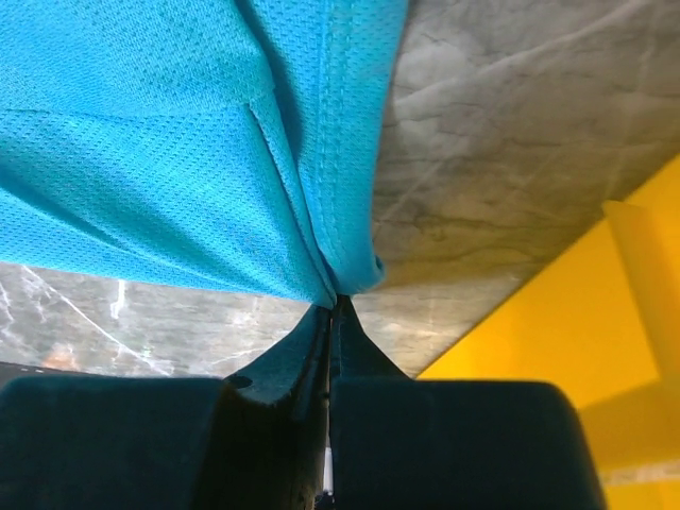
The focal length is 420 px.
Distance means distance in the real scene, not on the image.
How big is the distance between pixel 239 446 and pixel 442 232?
0.307 feet

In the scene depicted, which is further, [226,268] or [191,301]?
[191,301]

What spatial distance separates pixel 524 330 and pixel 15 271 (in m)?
0.198

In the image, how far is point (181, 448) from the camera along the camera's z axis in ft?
0.100

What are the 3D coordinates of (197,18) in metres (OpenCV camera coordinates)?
(-0.026, -0.041, 0.072)

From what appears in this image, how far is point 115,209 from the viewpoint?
10.9 cm

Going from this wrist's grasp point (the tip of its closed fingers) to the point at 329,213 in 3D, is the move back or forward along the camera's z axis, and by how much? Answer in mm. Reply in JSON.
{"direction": "back", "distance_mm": 42}

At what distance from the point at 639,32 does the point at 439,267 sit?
0.263 ft

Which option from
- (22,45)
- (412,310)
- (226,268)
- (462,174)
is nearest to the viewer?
(22,45)

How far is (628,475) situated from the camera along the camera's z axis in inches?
2.71

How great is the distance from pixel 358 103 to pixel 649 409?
0.074 meters

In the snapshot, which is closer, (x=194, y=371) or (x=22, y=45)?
(x=22, y=45)

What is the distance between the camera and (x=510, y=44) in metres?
0.076

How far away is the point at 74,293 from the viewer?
0.602ft

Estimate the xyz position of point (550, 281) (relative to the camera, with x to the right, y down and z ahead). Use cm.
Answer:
(5.9, 0.8, 12.1)

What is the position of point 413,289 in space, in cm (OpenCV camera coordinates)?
(2.3, 1.3, 15.0)

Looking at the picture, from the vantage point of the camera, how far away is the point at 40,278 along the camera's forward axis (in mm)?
175

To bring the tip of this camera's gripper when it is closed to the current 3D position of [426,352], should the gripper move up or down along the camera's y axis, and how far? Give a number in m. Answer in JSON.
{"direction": "down", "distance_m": 0.027}

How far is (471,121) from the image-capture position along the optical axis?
9.0 cm

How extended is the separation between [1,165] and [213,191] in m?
0.050

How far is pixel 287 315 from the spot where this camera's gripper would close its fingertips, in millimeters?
36

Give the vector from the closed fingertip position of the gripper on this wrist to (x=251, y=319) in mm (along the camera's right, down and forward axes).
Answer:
(-38, 11, 35)

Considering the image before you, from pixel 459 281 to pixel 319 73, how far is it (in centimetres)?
8.7

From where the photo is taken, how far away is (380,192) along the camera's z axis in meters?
0.111

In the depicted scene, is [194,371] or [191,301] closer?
[191,301]

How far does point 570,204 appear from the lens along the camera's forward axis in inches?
4.22

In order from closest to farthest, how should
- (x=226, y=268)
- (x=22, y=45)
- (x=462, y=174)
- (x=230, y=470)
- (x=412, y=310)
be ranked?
(x=230, y=470), (x=22, y=45), (x=462, y=174), (x=226, y=268), (x=412, y=310)
